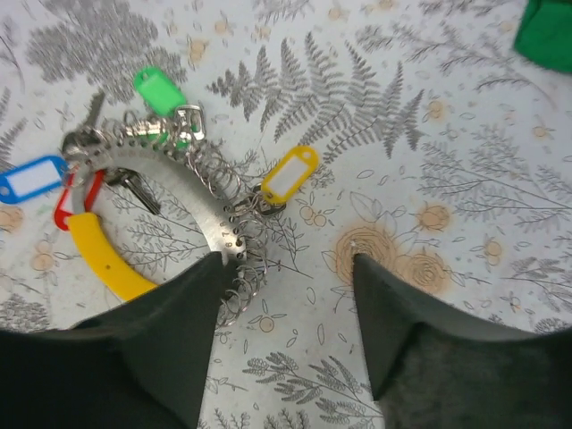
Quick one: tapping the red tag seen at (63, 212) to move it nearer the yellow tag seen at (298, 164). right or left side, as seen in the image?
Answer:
left
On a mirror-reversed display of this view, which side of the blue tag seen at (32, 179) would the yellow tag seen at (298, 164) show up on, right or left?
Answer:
left
